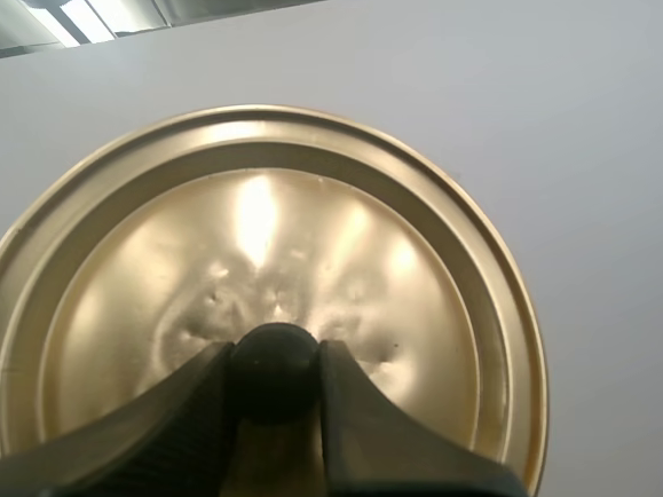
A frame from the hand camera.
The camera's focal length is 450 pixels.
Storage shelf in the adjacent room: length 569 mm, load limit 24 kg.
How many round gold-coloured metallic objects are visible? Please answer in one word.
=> One
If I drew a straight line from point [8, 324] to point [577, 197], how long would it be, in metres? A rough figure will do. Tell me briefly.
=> 0.35 metres or so.
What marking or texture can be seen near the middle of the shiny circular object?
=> Small dents and dimples
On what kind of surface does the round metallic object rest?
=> The round metallic object rests on a pale, plain surface.
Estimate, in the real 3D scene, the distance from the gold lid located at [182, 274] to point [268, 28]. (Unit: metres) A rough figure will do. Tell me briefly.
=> Around 0.33 metres.
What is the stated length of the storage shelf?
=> 569 mm
